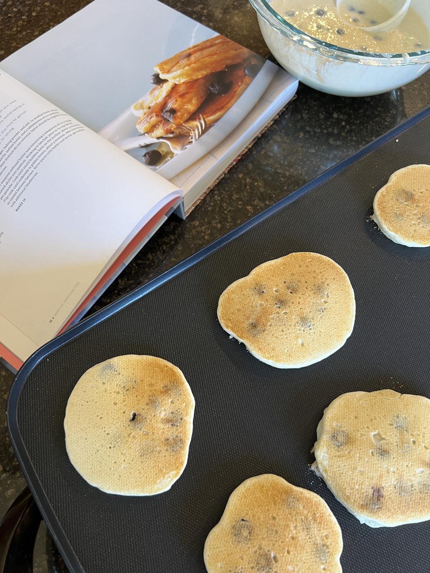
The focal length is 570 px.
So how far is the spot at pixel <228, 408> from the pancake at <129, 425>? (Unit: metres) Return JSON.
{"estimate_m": 0.072}
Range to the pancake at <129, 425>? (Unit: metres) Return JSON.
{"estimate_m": 0.403}
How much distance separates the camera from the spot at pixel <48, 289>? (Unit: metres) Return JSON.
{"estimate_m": 0.466}
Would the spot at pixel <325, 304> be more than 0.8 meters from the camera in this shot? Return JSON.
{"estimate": false}
